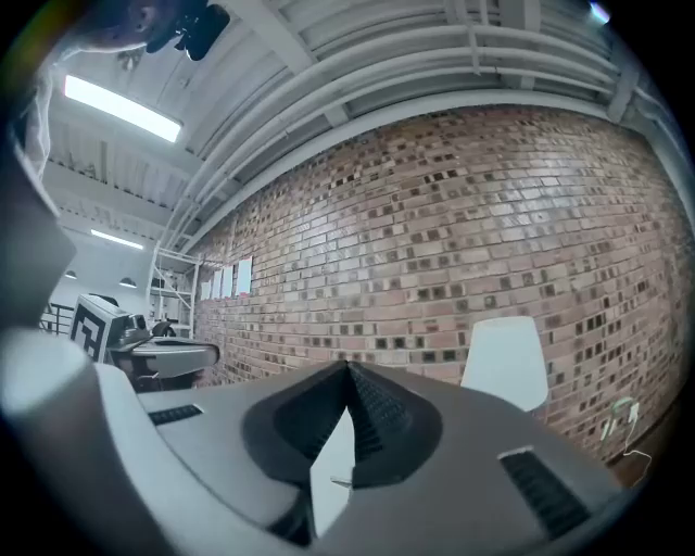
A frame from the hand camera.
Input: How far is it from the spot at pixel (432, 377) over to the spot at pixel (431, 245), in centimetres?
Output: Approximately 50.7 centimetres.
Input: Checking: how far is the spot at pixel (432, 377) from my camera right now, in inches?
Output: Approximately 19.7 inches.
